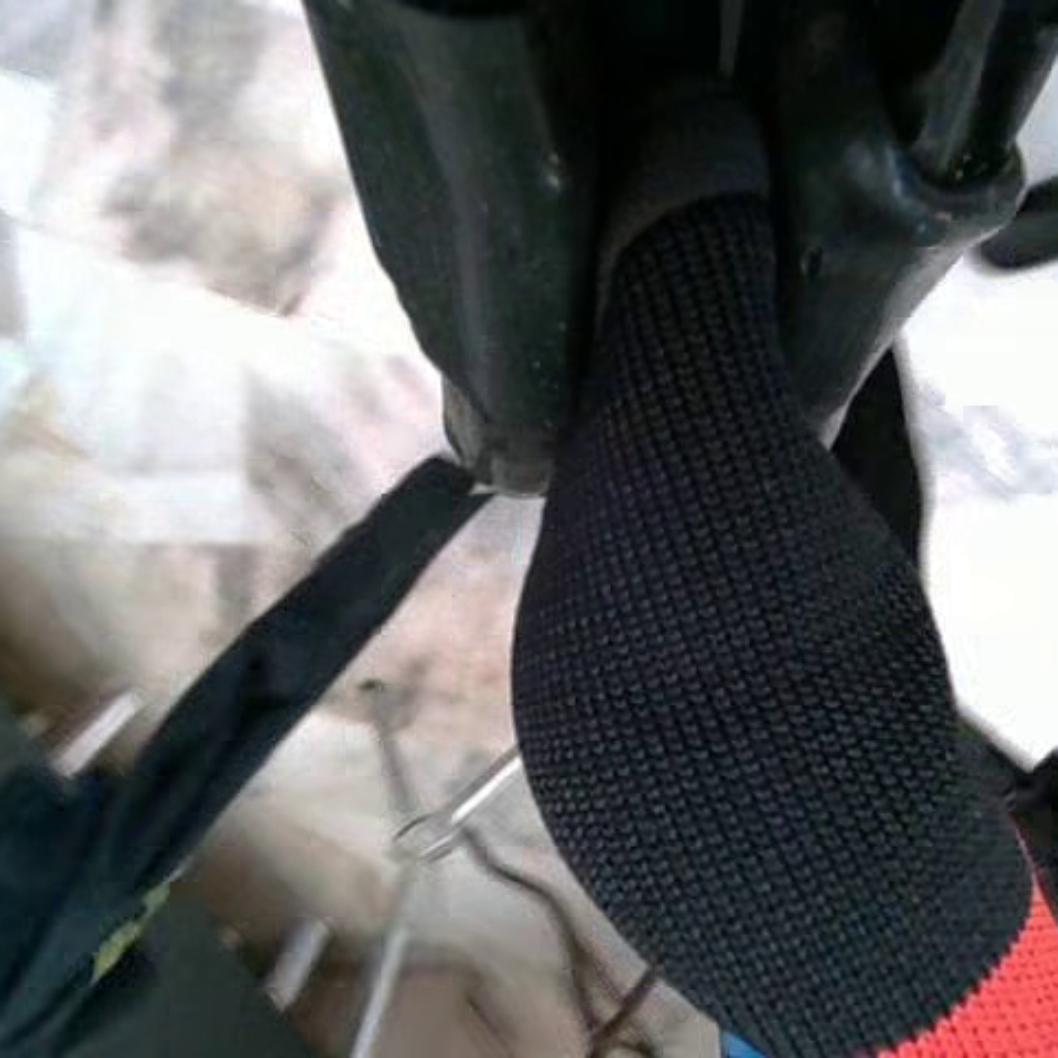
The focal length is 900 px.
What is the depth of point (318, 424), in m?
1.158
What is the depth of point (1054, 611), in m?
0.909
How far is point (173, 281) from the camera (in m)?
1.075
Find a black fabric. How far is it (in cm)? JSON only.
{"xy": [752, 781], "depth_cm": 5.6}
